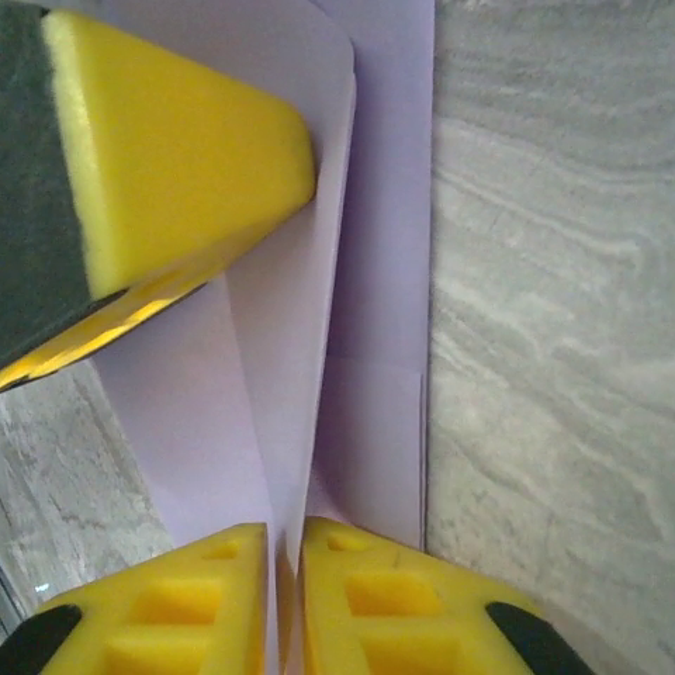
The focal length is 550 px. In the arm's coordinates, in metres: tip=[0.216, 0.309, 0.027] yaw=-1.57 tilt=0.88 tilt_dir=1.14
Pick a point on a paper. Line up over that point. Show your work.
Paper: pixel (304, 253)
Spot straight below the gripper: (331, 523)
Gap right in the picture ≈ -0.003 m
Gap up in the picture ≈ 0.049 m
Picture right, in the arm's axes = (cos(yaw), sin(yaw)) = (cos(-1.57), sin(-1.57)) = (0.001, -1.000)
Picture up, in the arm's axes = (-sin(yaw), cos(yaw)) = (1.000, 0.001)
Move = gap right × picture right + gap up × picture up = -0.003 × (0.001, -1.000) + 0.049 × (1.000, 0.001) = (0.049, 0.003) m
New position = tip + move = (0.216, 0.309) + (0.049, 0.003) = (0.265, 0.312) m
Length of the move = √(0.049² + 0.003²) = 0.049 m
Lined up to begin with (within 0.02 m)? 0.049 ≥ 0.02, so no
